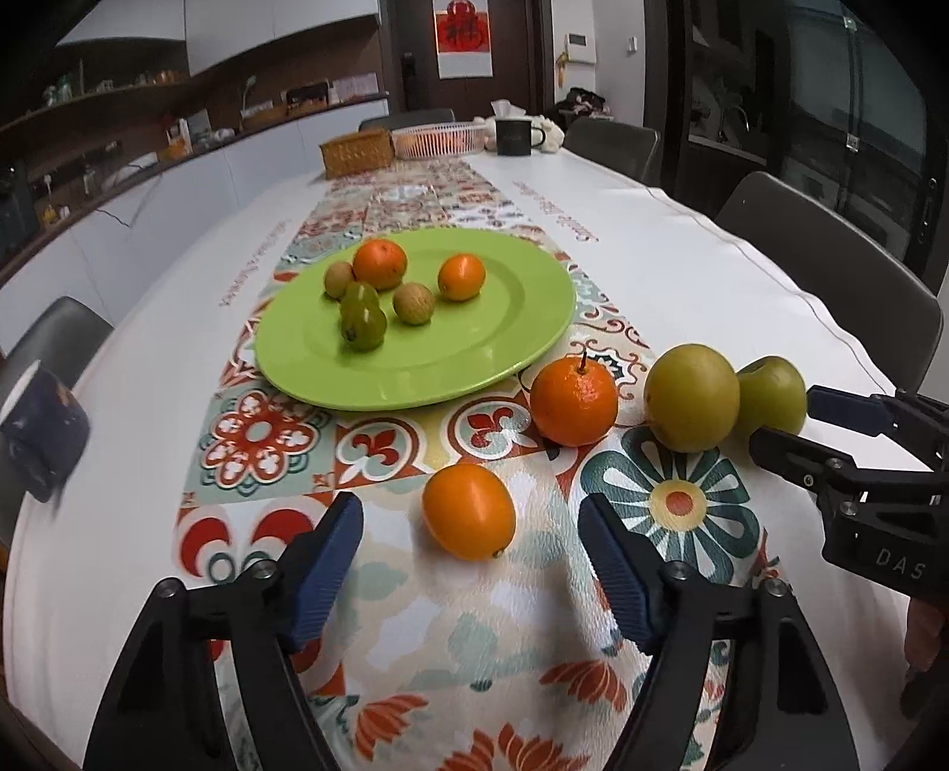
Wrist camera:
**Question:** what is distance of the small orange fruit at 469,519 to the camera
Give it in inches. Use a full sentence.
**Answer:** The distance between the lens and the small orange fruit at 469,519 is 4.6 inches.

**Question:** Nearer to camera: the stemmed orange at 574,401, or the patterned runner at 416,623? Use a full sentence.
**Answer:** Of the two, the stemmed orange at 574,401 and the patterned runner at 416,623, the one nearest the camera is the patterned runner.

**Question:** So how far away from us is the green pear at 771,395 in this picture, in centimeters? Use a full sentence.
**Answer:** The green pear at 771,395 is at a depth of 12.8 centimeters.

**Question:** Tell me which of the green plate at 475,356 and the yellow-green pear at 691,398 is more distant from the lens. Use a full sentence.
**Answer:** As for the green plate at 475,356 and the yellow-green pear at 691,398, the farther away is the green plate.

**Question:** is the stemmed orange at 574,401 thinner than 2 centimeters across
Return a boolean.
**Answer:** false

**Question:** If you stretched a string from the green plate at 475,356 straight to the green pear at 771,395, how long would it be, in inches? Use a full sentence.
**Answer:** The green plate at 475,356 and the green pear at 771,395 sit about 6.0 inches from each other.

